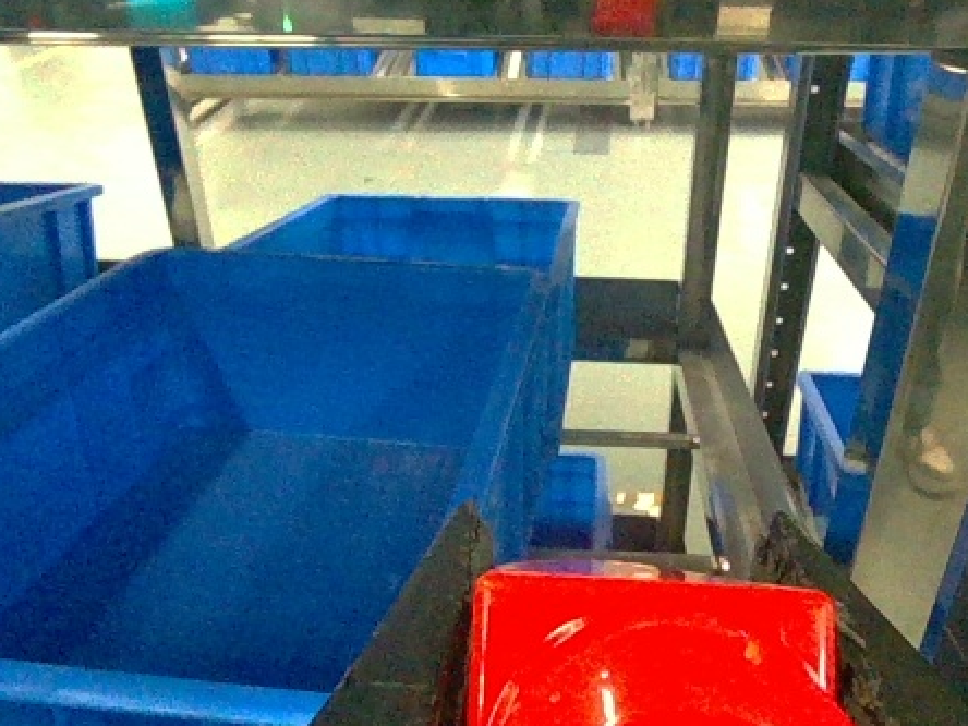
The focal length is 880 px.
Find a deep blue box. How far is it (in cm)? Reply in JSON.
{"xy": [844, 513], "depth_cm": 35.9}
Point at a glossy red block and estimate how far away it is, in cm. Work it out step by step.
Location: (650, 703)
Edge pixels: (469, 700), (836, 700)
Span in pixels = 836 − 469 = 367 px
Physical span ≈ 2.8 cm
Distance from the camera = focal length × physical span / span in pixels = 880 × 2.8 / 367 = 6.7 cm
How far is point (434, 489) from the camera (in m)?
0.676
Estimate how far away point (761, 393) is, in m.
1.101
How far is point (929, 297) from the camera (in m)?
0.281
